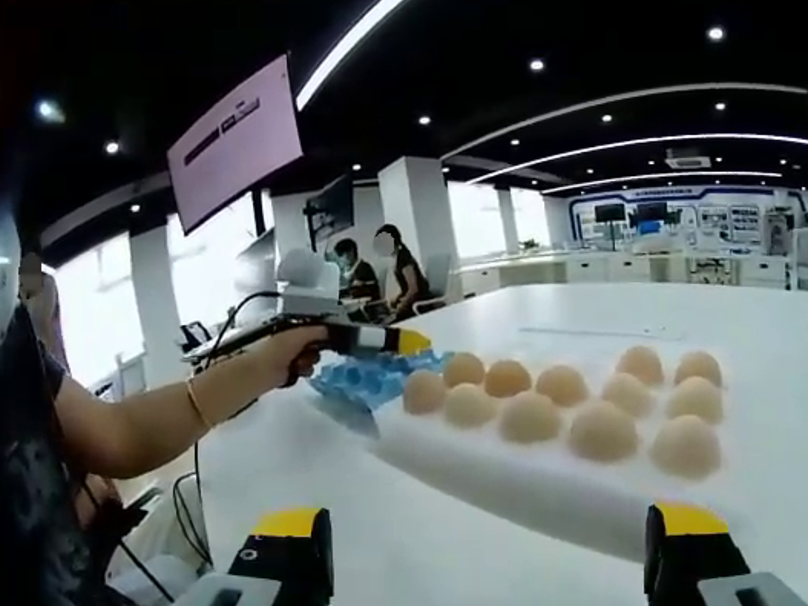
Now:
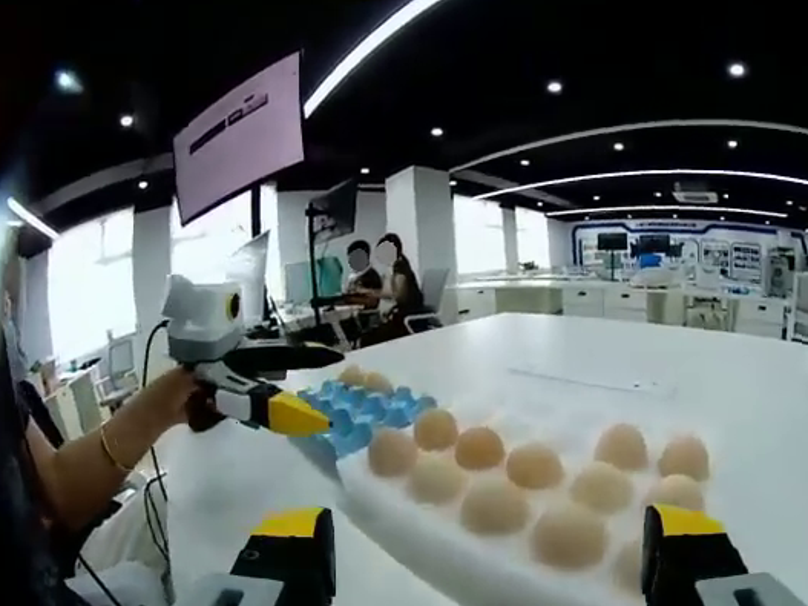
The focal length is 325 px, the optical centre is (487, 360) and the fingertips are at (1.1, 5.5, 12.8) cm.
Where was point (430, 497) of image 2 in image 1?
[465, 423]
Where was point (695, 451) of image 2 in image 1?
[708, 365]
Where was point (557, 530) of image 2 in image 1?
[592, 429]
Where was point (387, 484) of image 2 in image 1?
[424, 419]
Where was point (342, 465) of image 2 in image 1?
[378, 414]
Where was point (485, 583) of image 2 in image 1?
[524, 484]
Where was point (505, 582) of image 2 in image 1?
[544, 479]
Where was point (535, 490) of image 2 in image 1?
[564, 407]
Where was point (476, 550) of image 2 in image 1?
[514, 457]
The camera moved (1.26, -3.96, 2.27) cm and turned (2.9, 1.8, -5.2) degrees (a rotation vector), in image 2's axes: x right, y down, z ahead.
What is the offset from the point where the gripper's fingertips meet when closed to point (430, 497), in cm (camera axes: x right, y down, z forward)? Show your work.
Same point in image 1: (465, 423)
Lens distortion: too large to triangulate
Depth by eye: about 20.9 cm
Right of the camera: about -4.0 cm
Down from the camera: about 9.5 cm
From the fingertips = (right, down, depth) - fingertips = (-4.0, 9.5, 20.9) - (1.1, 5.5, 12.8) = (-5.1, 4.0, 8.1) cm
Is that point where the fingertips would close? no
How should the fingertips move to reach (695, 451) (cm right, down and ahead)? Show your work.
Same point in image 1: (708, 365)
Lens distortion: too large to triangulate
Depth by eye: about 20.1 cm
Right of the camera: about 15.6 cm
Down from the camera: about 6.9 cm
From the fingertips = (right, down, depth) - fingertips = (15.6, 6.9, 20.1) - (1.1, 5.5, 12.8) = (14.5, 1.4, 7.3) cm
Is that point where the fingertips would close? no
